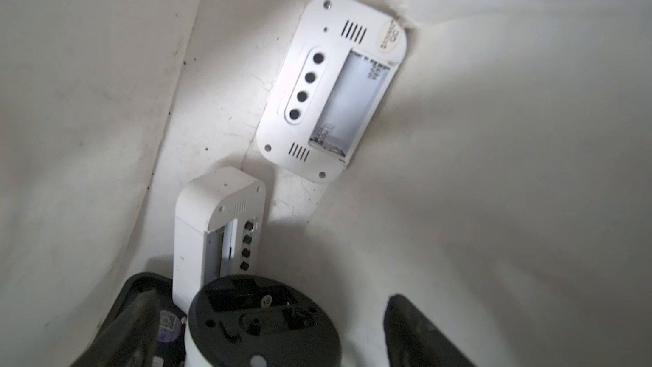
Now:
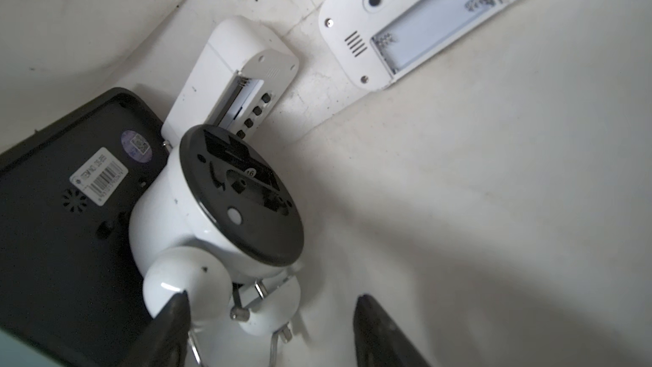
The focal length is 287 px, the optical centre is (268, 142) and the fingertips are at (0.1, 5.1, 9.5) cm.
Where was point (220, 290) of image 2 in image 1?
out of view
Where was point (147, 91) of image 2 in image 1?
[157, 261]
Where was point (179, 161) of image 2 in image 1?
[192, 340]
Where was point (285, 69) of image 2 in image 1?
[252, 195]
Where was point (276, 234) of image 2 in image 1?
[307, 354]
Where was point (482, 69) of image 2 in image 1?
[410, 120]
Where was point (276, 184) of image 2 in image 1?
[293, 298]
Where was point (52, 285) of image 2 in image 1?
out of view
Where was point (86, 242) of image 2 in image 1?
out of view
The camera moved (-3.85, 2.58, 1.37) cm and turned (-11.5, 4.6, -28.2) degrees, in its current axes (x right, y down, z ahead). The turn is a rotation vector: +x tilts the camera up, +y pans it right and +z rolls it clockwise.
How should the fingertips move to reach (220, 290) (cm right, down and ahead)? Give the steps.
Same point in image 1: out of view, so can't triangulate
Estimated depth ≈ 11.0 cm
Right of the camera ≈ -1.8 cm
Down from the camera ≈ 5.3 cm
From the fingertips = (right, down, depth) - fingertips = (-1.8, 5.3, 11.0) - (0.1, 5.1, 9.5) = (-1.9, 0.2, 1.5) cm
Between the fingers? maybe
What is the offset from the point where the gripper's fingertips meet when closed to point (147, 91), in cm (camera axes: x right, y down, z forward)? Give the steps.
Same point in image 1: (157, 261)
Lens distortion: small, but non-square pixels can throw off triangulation
Estimated depth ≈ 21.2 cm
Right of the camera ≈ -8.9 cm
Down from the camera ≈ -3.5 cm
From the fingertips = (right, down, depth) - fingertips = (-8.9, -3.5, 21.2) - (0.1, 5.1, 9.5) = (-9.0, -8.6, 11.7) cm
Between the fingers? no
